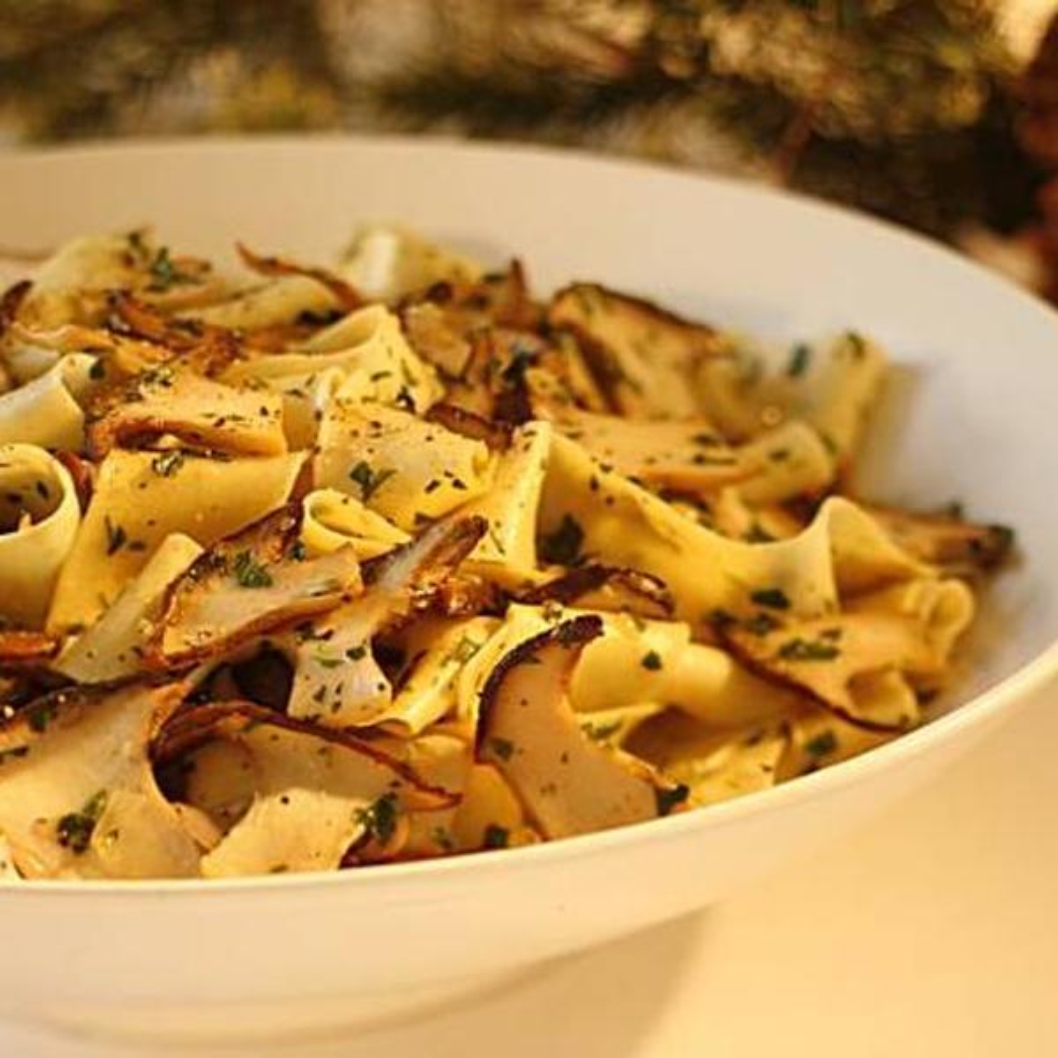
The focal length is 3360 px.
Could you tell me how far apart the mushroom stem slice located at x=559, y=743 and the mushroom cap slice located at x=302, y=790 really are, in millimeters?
46mm

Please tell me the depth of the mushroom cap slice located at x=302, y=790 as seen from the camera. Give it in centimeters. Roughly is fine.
About 58cm.

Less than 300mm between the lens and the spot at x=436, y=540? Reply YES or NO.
NO

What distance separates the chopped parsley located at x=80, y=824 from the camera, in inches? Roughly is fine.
I'd estimate 23in.

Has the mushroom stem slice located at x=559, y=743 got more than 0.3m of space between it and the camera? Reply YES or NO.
YES

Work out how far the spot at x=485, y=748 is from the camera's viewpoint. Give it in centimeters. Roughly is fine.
Approximately 59cm.

